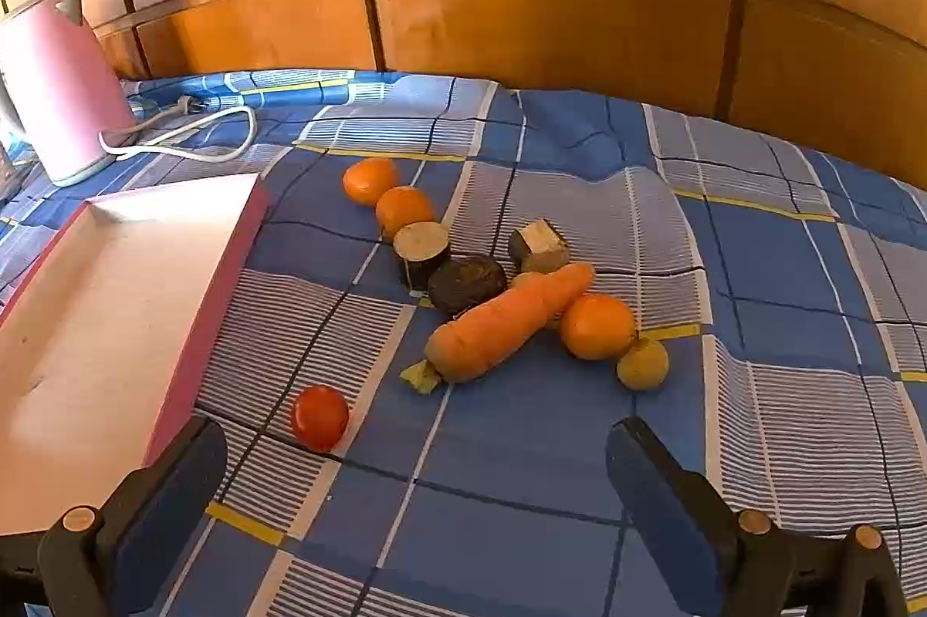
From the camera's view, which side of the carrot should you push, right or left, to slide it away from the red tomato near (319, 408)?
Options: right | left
left
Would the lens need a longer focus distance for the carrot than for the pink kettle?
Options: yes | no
no
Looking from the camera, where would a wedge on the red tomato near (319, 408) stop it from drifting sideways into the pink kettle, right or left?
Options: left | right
left
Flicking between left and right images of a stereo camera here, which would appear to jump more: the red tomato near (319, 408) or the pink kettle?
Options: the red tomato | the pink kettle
the red tomato
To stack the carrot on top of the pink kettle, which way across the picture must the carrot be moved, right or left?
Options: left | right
left
